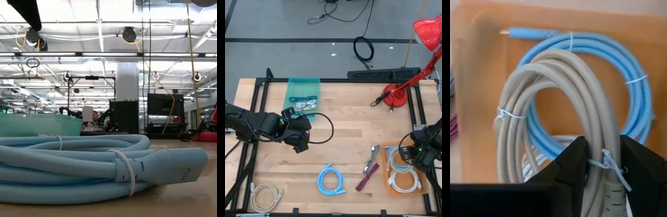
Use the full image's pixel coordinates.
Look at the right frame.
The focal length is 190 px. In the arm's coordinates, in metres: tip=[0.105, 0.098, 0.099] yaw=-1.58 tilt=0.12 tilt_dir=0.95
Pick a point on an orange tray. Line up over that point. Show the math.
Orange tray: pixel (569, 27)
Spot straight below the gripper: (601, 142)
Offset right in the picture ≈ -0.036 m
Offset up in the picture ≈ 0.073 m
Picture right, in the arm's axes = (cos(yaw), sin(yaw)) = (cos(-1.58), sin(-1.58)) = (-0.009, -1.000)
Picture up, in the arm's axes = (-sin(yaw), cos(yaw)) = (1.000, -0.009)
Move = offset right · picture right + offset up · picture up = -0.036 · (-0.009, -1.000) + 0.073 · (1.000, -0.009) = (0.073, 0.035) m
Target = tip + move = (0.105, 0.098) + (0.073, 0.035) = (0.178, 0.133) m
Length of the move = √(0.073² + 0.035²) = 0.081 m
Lined up before the move (within 0.02 m)? 0.081 ≥ 0.02, so no
